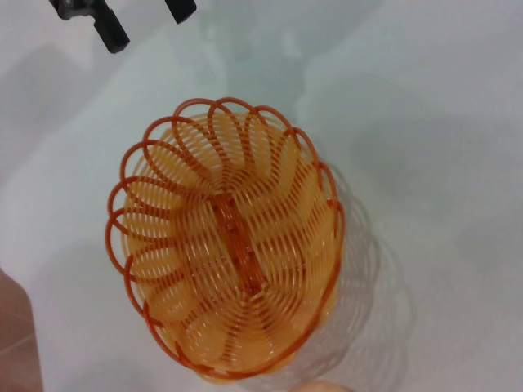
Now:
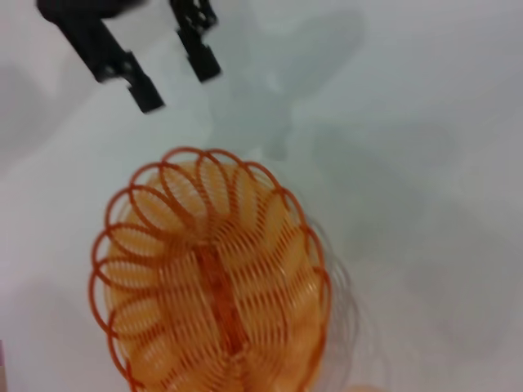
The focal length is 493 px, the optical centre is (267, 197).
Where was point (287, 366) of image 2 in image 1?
[305, 301]
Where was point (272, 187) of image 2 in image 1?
[284, 129]
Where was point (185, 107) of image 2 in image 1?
[200, 73]
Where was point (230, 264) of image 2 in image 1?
[246, 210]
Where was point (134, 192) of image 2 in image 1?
[148, 147]
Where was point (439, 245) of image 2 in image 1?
[463, 177]
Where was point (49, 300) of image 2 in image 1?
[78, 261]
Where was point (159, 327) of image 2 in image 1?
[178, 274]
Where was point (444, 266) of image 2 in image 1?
[469, 197]
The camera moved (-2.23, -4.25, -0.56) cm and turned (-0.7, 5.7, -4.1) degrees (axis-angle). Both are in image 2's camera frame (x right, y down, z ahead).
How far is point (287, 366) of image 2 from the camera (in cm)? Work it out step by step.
Same point in image 1: (305, 301)
Lens distortion: small
Corrected for the turn = (305, 301) rotated by (0.7, -5.7, 4.1) degrees = (249, 295)
Parallax in y = 295 - 366 = -71 px
Pixels from centre = 295 - 197 = 98 px
Depth = (focal length × move down - pixels from centre × move ahead) / parallax = (493 × (-4.25) - 98 × (-0.56)) / (-71) = (-2095.25 - (-54.88)) / (-71) = -2040.37 / (-71) = 28.7 cm
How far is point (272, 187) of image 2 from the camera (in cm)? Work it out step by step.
Same point in image 1: (284, 129)
Lens distortion: small
Corrected for the turn = (284, 129) rotated by (0.7, -5.7, 4.1) degrees = (240, 122)
Parallax in y = 122 - 187 = -65 px
Pixels from centre = 122 - 197 = -75 px
Depth = (focal length × move down - pixels from centre × move ahead) / parallax = (493 × (-4.25) - (-75) × (-0.56)) / (-65) = (-2095.25 - 42) / (-65) = -2137.25 / (-65) = 32.9 cm
